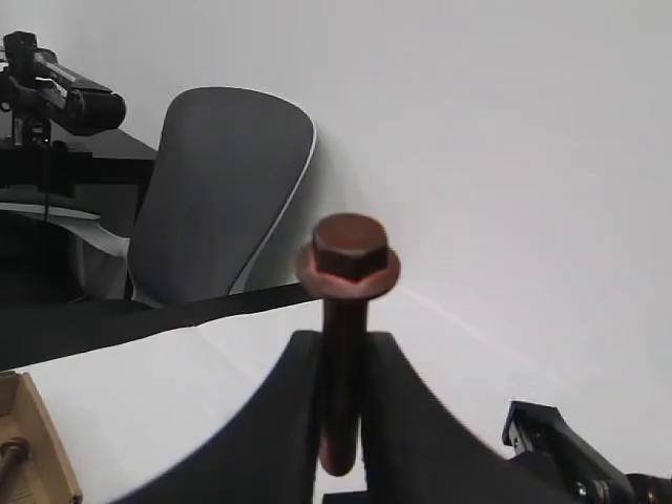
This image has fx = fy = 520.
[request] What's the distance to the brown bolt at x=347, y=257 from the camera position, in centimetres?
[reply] 8.9 centimetres
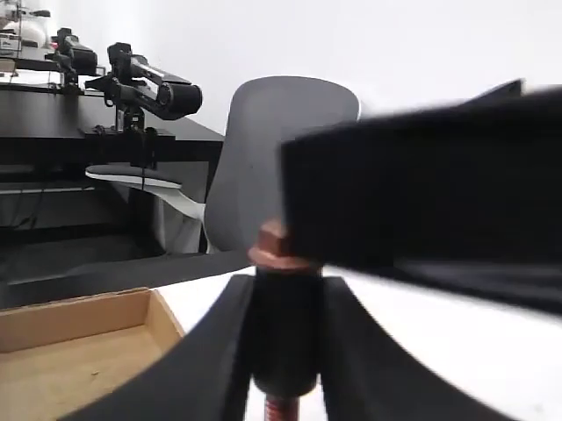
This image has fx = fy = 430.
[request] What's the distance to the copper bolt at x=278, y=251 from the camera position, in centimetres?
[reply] 10.4 centimetres
